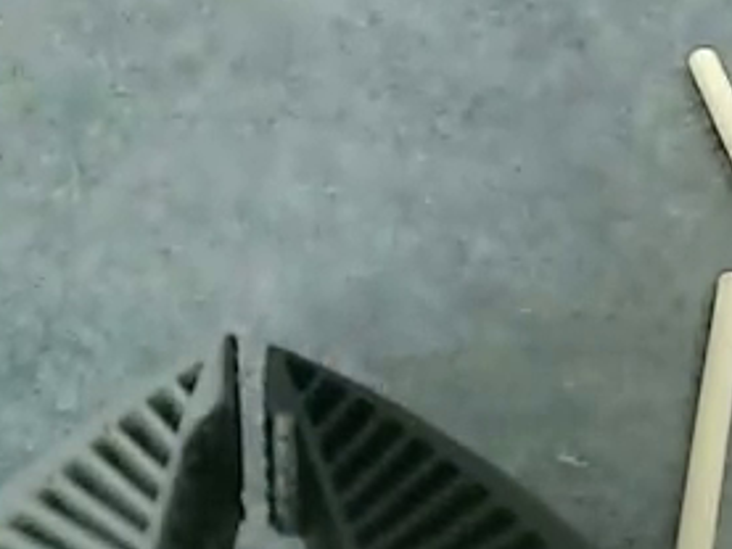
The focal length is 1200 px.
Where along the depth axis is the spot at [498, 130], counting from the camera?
It's 19cm away.
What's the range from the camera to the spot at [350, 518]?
Roughly 10cm.
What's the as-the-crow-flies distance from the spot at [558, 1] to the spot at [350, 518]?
Roughly 12cm.
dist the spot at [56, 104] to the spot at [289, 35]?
About 4cm apart.
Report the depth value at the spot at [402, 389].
I'd estimate 18cm.
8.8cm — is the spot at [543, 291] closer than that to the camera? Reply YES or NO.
NO
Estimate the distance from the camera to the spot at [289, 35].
It's about 18cm away.
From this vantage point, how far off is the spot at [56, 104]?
Roughly 17cm.
